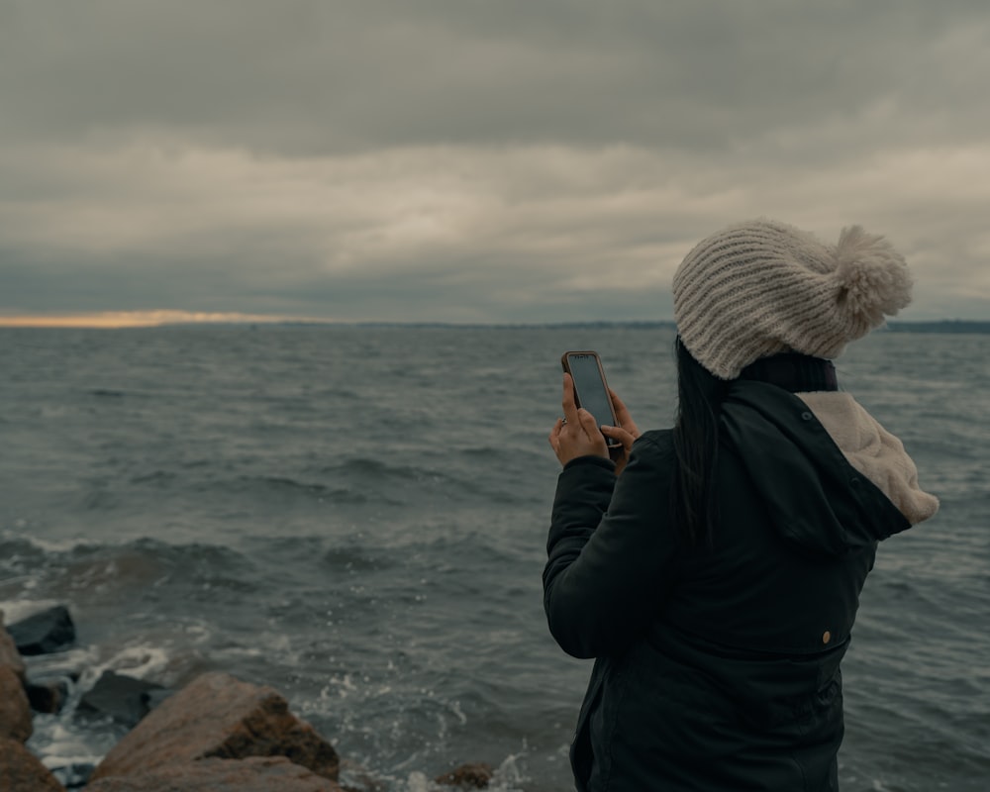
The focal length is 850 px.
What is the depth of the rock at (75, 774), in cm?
590.2
